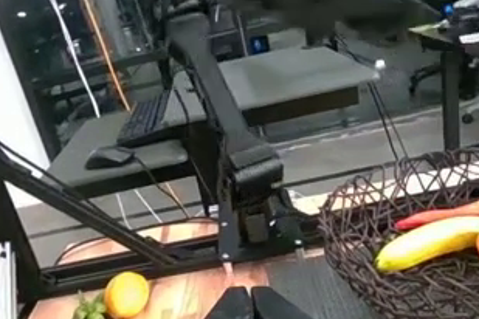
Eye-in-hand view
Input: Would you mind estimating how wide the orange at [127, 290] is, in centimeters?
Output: Something like 6.1 centimeters.
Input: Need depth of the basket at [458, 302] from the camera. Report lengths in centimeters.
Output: Estimated at 45.0 centimeters.
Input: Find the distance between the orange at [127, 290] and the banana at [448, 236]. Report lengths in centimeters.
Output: Roughly 41.4 centimeters in a straight line.
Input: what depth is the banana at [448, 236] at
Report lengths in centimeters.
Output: Depth: 60.6 centimeters.
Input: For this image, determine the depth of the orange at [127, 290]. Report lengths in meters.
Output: The camera is 0.680 meters from the orange at [127, 290].
